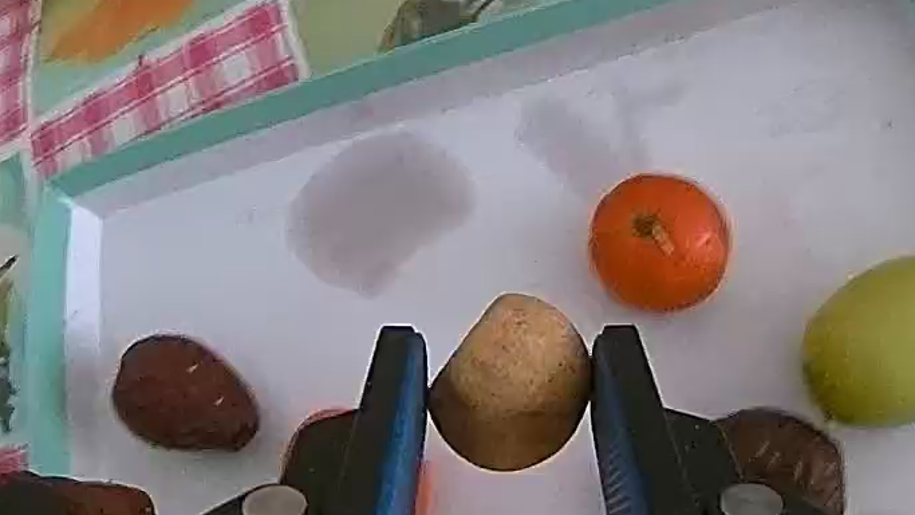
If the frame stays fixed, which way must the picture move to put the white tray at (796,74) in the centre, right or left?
left
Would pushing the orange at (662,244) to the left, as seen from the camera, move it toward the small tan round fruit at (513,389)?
yes
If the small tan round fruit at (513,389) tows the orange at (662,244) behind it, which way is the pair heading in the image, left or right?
left
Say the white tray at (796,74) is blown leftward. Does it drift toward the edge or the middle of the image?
the middle
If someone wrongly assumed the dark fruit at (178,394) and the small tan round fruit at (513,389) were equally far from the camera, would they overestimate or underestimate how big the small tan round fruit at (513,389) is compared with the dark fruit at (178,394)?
overestimate
